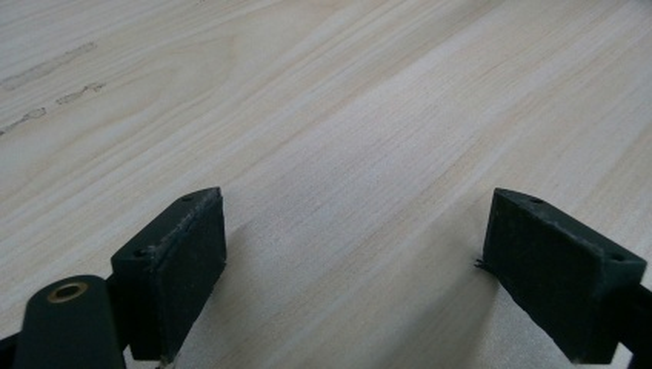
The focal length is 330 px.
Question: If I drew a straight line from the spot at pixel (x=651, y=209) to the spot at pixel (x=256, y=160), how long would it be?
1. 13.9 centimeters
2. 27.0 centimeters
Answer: 1

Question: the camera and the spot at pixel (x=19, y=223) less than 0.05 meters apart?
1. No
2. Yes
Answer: 1

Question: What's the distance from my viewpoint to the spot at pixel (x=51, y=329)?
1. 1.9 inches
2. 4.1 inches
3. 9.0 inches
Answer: 1

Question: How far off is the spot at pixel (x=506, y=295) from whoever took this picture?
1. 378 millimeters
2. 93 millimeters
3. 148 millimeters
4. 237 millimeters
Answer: 2

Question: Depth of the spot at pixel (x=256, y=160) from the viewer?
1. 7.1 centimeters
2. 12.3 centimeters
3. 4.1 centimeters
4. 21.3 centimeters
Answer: 2

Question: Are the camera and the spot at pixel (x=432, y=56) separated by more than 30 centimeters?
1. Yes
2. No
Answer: 2

